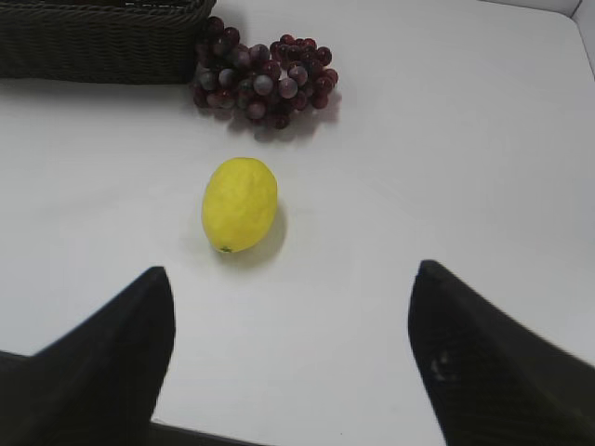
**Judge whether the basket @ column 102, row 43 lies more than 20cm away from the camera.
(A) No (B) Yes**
(B)

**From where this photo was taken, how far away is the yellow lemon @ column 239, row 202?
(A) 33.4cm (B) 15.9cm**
(A)

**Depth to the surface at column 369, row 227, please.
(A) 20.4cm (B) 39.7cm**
(B)

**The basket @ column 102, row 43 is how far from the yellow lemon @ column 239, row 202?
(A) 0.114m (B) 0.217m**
(B)

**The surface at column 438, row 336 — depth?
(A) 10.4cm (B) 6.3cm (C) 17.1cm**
(A)

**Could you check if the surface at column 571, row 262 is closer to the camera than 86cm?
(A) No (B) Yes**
(B)

